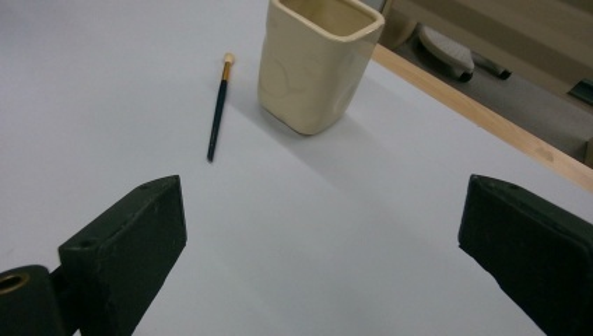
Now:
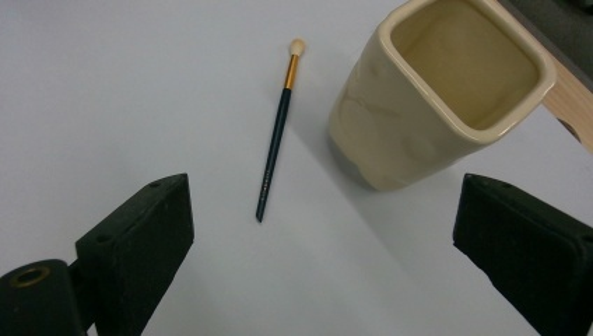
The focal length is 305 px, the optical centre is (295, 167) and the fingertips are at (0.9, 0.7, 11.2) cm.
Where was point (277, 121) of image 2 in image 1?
[218, 100]
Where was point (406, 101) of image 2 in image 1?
[297, 34]
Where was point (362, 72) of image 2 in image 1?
[268, 32]
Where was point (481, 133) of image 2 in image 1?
[348, 37]
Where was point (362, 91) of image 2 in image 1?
[270, 48]
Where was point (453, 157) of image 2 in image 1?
[339, 64]
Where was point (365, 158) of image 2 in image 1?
[288, 106]
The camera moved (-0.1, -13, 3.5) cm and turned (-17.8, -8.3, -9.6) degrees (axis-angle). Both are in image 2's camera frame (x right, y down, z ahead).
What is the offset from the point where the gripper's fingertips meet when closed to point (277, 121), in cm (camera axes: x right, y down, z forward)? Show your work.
Match in image 1: (218, 100)
Lens distortion: small
With the camera's turn undone = (218, 100) rotated by (17.8, 8.3, 9.6) degrees = (279, -17)
Parallax in y = -17 − 121 = -138 px
Pixels from centre = -17 − 167 = -184 px
Depth = (focal length × move down − pixels from centre × move ahead) ÷ parallax = (305 × (-13) − (-184) × 3.5) ÷ (-138) = (-3965 − (-644)) ÷ (-138) = -3321 ÷ (-138) = 24.1 cm
Right of the camera = (x − centre x) × depth ÷ focal length = (277 − 295) × 24.1 ÷ 305 = -1.4 cm
Down from the camera = (y − centre y) × depth ÷ focal length = (121 − 167) × 24.1 ÷ 305 = -3.6 cm
Offset = (right, down, depth) − fingertips = (-1.4, -3.6, 24.1) − (0.9, 0.7, 11.2) = (-2.3, -4.3, 12.9) cm
If I closed now, would that point be between the fingertips? no
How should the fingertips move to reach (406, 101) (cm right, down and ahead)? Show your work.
Match in image 1: (297, 34)
Lens distortion: small
With the camera's turn undone = (297, 34) rotated by (17.8, 8.3, 9.6) degrees = (384, -98)
Parallax in y = -98 − 101 = -199 px
Pixels from centre = -98 − 167 = -265 px
Depth = (focal length × move down − pixels from centre × move ahead) ÷ parallax = (305 × (-13) − (-265) × 3.5) ÷ (-199) = (-3965 − (-927.5)) ÷ (-199) = -3037.5 ÷ (-199) = 15.3 cm
Right of the camera = (x − centre x) × depth ÷ focal length = (406 − 295) × 15.3 ÷ 305 = 5.6 cm
Down from the camera = (y − centre y) × depth ÷ focal length = (101 − 167) × 15.3 ÷ 305 = -3.3 cm
Offset = (right, down, depth) − fingertips = (5.6, -3.3, 15.3) − (0.9, 0.7, 11.2) = (4.7, -4.0, 4.1) cm
If I closed now, would that point be between the fingertips? no
